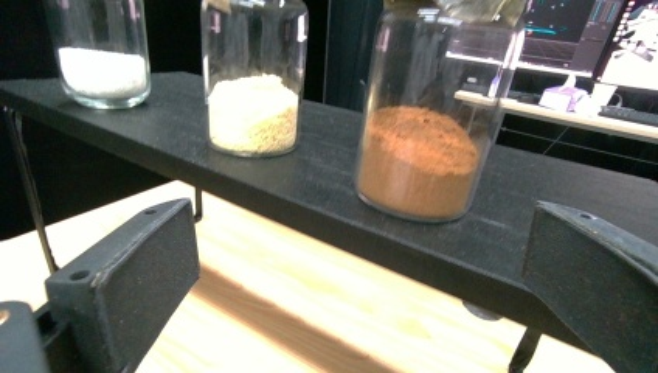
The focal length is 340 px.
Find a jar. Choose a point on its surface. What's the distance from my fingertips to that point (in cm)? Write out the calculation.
Where the fingertips would meet: at (354, 206), depth ≈ 11.2 cm
Jar: at (255, 30), depth ≈ 16.7 cm
Forward = object depth − fingertip depth = 16.7 − 11.2 = 5.5 cm
Right of the fingertips ≈ -4.5 cm
Down from the fingertips ≈ -8.4 cm
Total distance = √(forward² + right² + down²) = √(5.5² + (-4.5)² + (-8.4)²) = 11.0 cm
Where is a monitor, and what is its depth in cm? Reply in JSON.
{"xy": [570, 25], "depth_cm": 139.2}
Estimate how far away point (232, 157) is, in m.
0.193
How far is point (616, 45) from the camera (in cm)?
133.8
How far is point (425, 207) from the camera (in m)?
0.145
